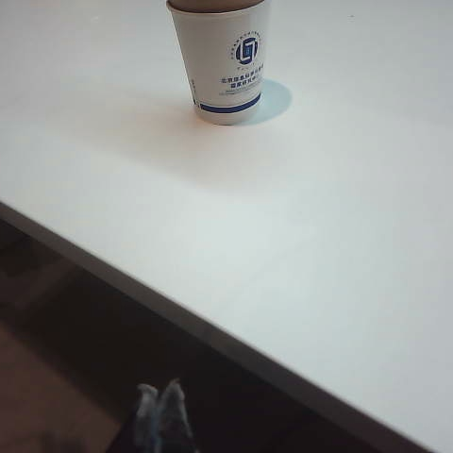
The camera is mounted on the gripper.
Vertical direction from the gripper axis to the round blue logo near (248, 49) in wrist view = up
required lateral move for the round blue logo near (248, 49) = right
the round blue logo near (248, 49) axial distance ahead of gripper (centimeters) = 25.5
